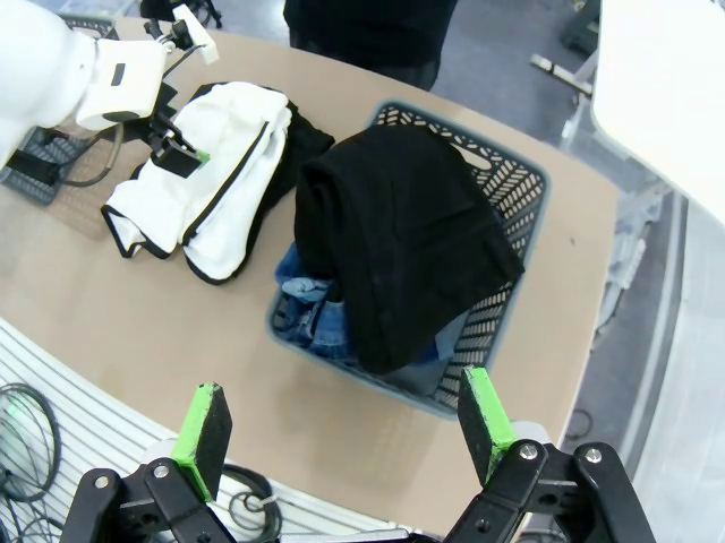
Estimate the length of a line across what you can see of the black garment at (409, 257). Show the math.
True span ≈ 19.7 cm
Opposite edges: (342, 142), (447, 321)
Span in the image = √((447 − 342)² + (321 − 142)²) = 208 px
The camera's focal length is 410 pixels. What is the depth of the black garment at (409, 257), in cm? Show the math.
Distance = focal length × true span / span in the image = 410 × 19.7 / 208 = 38.8 cm
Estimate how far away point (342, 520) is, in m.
0.594
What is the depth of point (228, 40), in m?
0.596
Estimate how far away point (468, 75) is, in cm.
167.5
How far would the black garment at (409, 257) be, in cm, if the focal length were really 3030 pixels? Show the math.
Distance = focal length × true span / span in the image = 3030 × 19.7 / 208 = 287.0 cm
